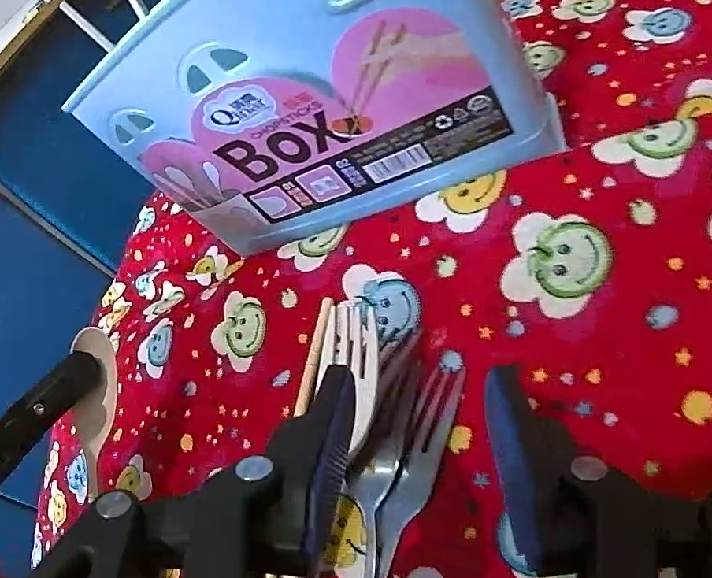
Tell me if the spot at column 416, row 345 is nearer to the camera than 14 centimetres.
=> No
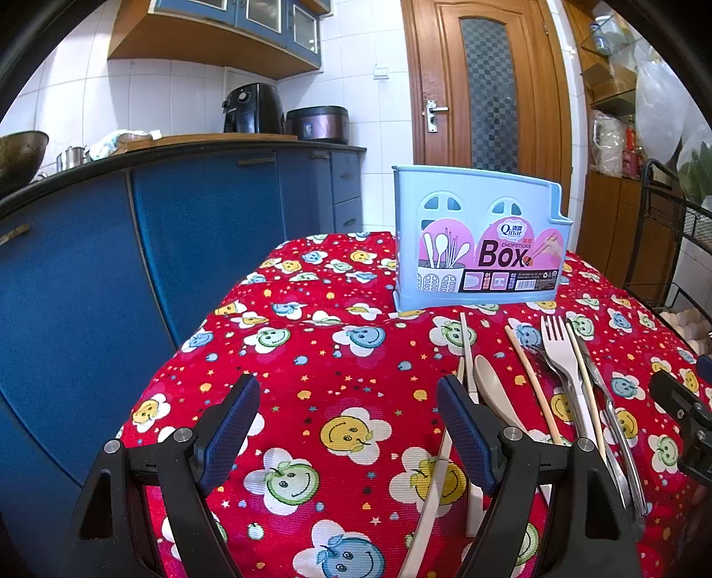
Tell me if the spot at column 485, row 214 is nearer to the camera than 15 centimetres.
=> No
